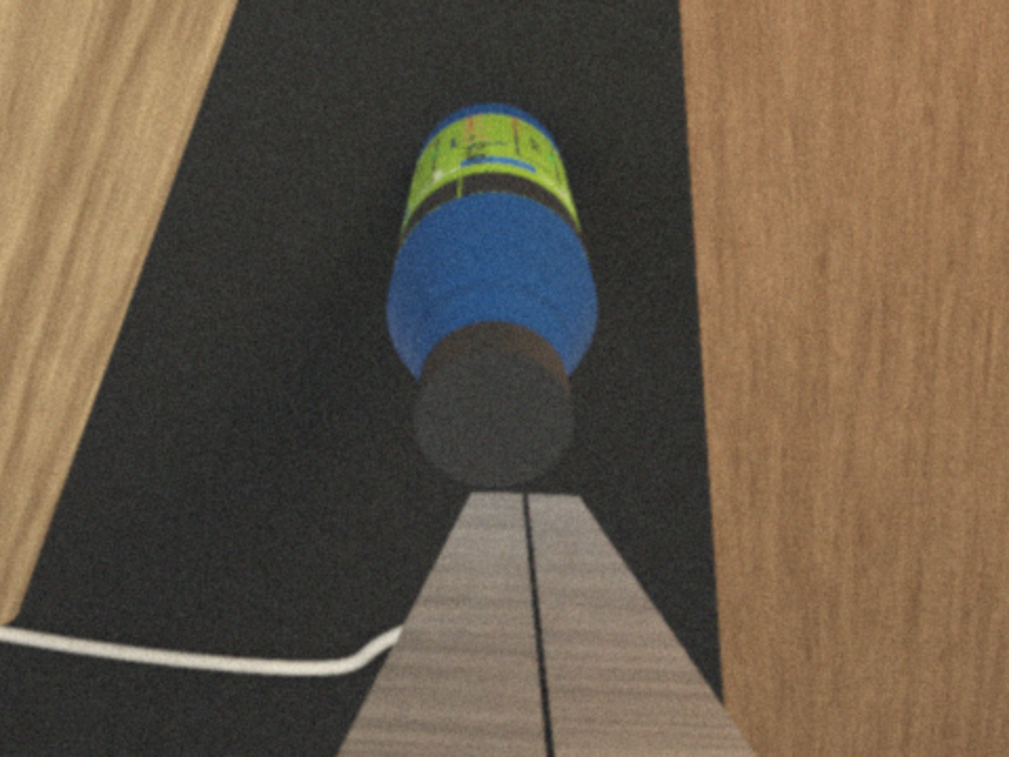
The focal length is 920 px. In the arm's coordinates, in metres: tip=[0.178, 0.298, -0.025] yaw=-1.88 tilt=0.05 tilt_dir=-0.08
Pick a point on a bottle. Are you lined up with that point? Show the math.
Bottle: pixel (490, 297)
Spot straight below the gripper: (513, 366)
Error right in the image ≈ -0.004 m
Error up in the image ≈ 0.003 m
Image right, in the arm's axes = (cos(yaw), sin(yaw)) = (cos(-1.88), sin(-1.88)) = (-0.304, -0.953)
Image up, in the arm's axes = (-sin(yaw), cos(yaw)) = (0.953, -0.304)
Move = error right × image right + error up × image up = -0.004 × (-0.304, -0.953) + 0.003 × (0.953, -0.304) = (0.004, 0.003) m
New position = tip + move = (0.178, 0.298) + (0.004, 0.003) = (0.182, 0.301) m
Length of the move = √(0.004² + 0.003²) = 0.005 m
Lined up (within 0.02 m)? 0.005 < 0.02, so yes
